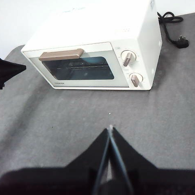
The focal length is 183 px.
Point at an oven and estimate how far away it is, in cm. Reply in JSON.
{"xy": [100, 28], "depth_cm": 45.2}
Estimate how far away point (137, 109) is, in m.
0.52
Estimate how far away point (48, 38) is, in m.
0.52
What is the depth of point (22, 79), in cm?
83.0
